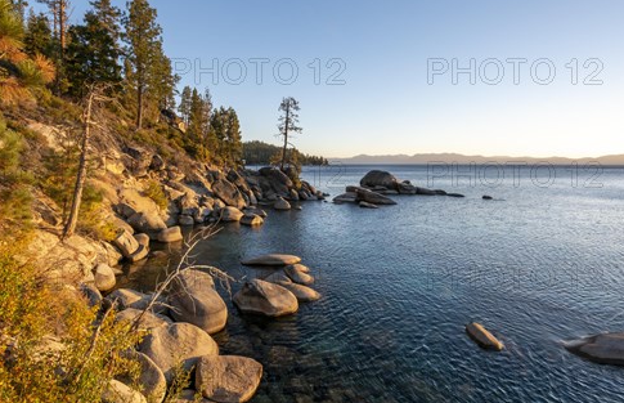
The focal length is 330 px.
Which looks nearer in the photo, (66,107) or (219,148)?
(66,107)

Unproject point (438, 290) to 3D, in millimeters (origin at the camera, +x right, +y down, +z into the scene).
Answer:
(6840, 4870, 18301)

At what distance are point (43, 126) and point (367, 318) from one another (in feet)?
80.9

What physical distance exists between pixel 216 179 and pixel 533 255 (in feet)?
120

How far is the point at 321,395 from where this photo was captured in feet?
32.7

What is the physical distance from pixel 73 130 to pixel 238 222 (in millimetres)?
19361

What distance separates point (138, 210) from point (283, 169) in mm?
38516

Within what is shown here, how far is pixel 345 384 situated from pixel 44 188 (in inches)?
702

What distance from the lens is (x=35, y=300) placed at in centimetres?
762

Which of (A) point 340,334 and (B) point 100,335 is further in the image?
(A) point 340,334

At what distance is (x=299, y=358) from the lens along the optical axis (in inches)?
463

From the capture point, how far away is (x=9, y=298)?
297 inches

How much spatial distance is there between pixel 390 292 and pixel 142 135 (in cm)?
3542

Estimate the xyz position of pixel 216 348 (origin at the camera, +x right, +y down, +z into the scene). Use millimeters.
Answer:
(-3466, 5296, 11637)

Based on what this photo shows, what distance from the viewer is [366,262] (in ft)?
75.3

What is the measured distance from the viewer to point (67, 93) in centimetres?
3892

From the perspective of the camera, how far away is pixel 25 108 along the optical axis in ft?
76.9

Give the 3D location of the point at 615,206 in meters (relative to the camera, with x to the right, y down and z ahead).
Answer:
(47.88, 0.84, 54.42)

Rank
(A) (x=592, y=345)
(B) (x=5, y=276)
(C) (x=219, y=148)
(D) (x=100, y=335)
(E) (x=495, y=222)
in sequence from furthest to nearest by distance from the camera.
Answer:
(C) (x=219, y=148) > (E) (x=495, y=222) > (A) (x=592, y=345) > (B) (x=5, y=276) > (D) (x=100, y=335)

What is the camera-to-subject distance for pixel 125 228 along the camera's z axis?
2259 centimetres

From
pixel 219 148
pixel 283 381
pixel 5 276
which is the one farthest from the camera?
pixel 219 148

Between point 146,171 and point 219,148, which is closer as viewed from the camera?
point 146,171

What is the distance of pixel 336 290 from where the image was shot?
1796 cm
